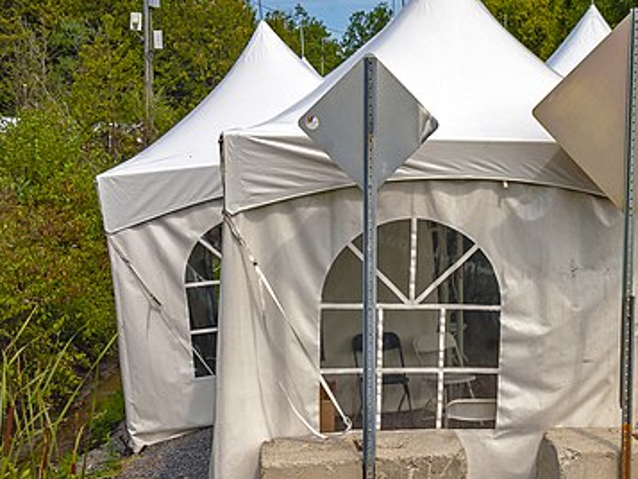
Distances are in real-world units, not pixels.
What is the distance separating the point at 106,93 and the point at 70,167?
8785mm

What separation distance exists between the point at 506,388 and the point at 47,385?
3960 millimetres

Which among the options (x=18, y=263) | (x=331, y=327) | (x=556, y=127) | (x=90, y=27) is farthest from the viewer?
(x=90, y=27)

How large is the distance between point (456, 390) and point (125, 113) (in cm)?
1819

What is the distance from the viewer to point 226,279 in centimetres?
628

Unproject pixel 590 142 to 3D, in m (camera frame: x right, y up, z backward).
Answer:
(1.56, 0.56, -5.73)

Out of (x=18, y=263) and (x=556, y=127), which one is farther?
(x=18, y=263)

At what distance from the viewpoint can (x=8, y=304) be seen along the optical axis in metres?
10.0

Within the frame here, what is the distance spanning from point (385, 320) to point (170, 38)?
114ft

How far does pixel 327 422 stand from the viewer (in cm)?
673

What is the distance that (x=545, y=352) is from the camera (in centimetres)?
636

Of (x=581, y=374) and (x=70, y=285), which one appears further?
(x=70, y=285)

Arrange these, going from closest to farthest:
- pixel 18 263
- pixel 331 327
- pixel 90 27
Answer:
1. pixel 331 327
2. pixel 18 263
3. pixel 90 27

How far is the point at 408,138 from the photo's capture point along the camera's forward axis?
5.51m

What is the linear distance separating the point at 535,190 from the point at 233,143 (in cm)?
187

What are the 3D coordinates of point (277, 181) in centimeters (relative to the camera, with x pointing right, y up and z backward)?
(-24, 35, -622)

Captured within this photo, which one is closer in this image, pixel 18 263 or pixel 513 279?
pixel 513 279

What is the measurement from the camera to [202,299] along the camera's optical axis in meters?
9.42

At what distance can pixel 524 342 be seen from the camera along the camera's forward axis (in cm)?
634

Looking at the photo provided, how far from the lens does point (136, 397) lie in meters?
9.13

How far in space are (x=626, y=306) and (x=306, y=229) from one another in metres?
2.02

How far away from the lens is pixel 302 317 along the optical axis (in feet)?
21.1

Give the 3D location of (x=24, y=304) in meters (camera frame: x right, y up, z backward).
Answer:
(-2.71, -0.60, -10.05)
